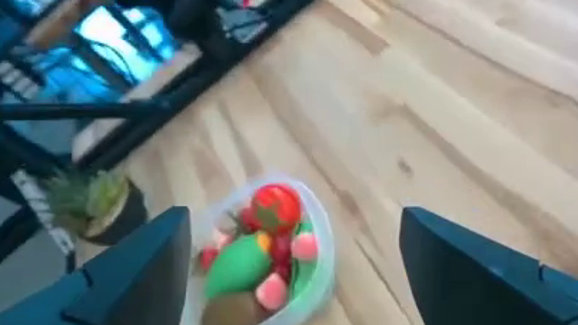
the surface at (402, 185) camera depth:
46.3 cm
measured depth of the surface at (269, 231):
46.1 cm
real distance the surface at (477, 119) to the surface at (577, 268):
16.5 cm
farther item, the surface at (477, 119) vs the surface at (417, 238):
The surface at (477, 119)
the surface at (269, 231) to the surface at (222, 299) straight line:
7.8 cm
